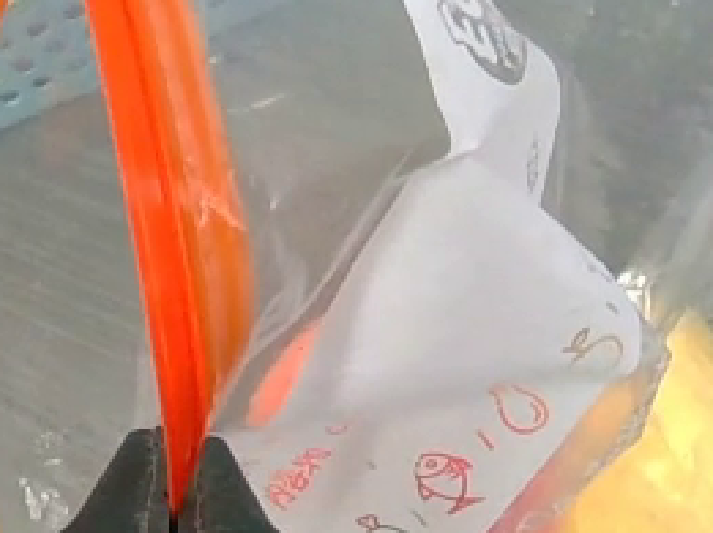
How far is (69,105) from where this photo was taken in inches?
16.90

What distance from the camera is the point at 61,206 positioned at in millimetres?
417

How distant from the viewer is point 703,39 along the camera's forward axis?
1.225ft

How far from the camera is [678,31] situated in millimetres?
377

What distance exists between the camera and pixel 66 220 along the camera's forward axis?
0.414 meters

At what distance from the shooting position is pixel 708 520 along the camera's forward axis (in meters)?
0.292
